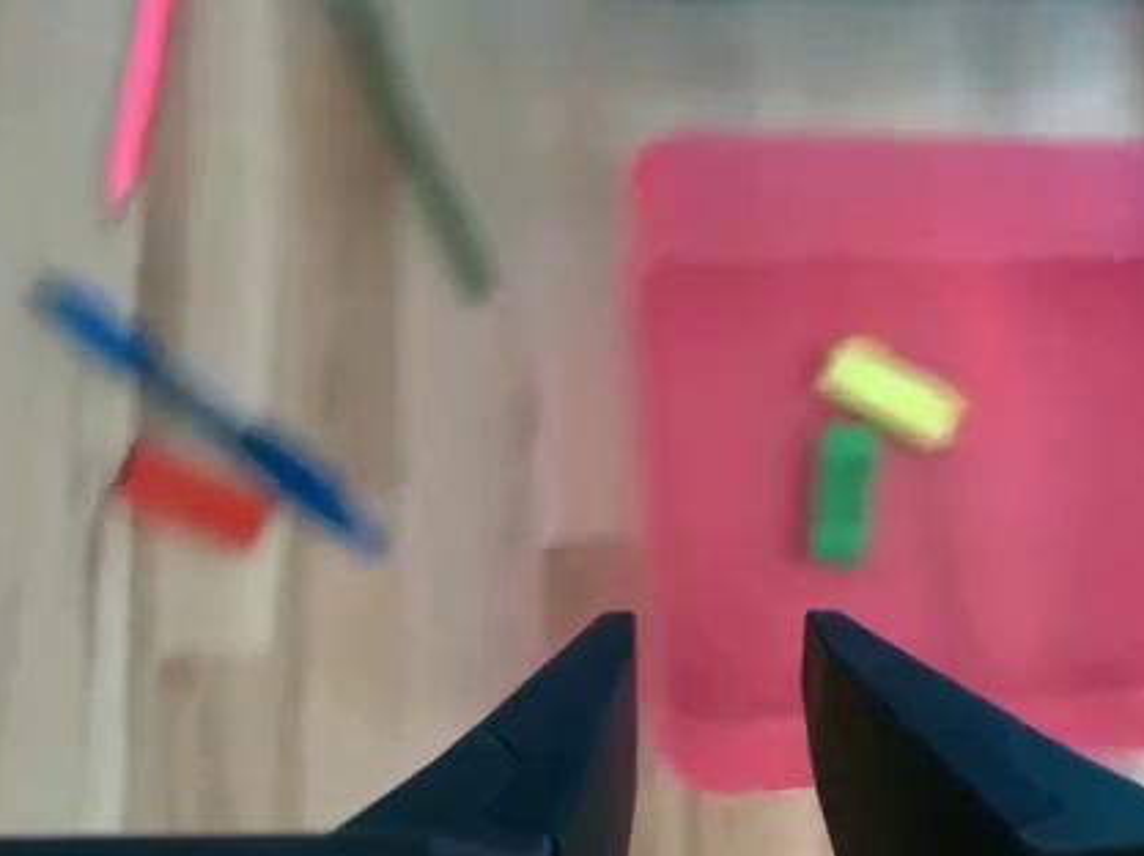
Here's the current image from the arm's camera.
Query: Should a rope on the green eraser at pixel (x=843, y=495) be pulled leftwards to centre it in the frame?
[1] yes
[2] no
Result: [1]
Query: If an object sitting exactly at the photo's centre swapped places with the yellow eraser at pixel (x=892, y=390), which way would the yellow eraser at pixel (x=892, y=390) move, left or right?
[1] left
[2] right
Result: [1]
